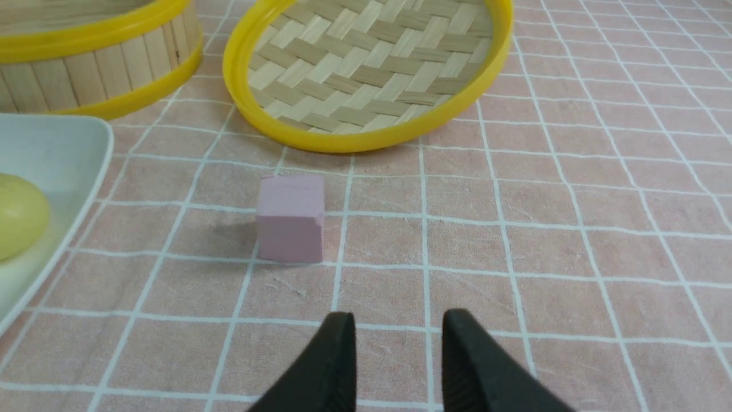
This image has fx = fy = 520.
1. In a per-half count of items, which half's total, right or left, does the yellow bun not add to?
Right.
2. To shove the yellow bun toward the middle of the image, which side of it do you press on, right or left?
Left.
